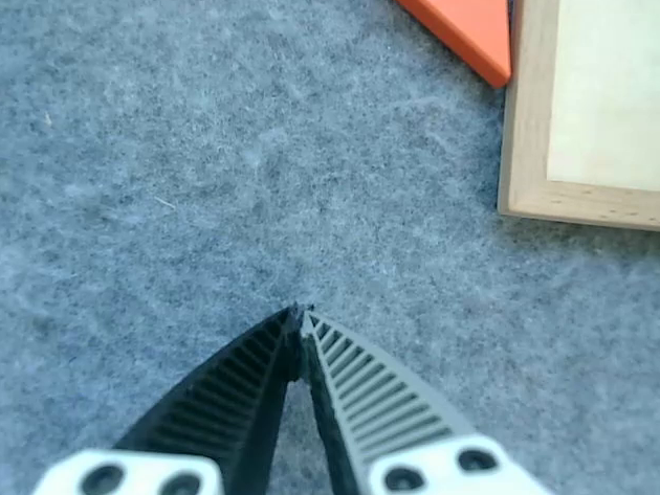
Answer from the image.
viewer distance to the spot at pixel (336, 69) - 13.4 cm
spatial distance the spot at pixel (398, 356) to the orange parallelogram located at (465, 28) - 8.9 cm
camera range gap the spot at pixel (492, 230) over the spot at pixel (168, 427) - 4.8 cm
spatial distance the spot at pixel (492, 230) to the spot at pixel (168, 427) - 9.5 cm
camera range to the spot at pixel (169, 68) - 13.5 cm
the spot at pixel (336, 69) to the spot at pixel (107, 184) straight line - 7.2 cm
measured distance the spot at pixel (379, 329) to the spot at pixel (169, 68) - 9.4 cm
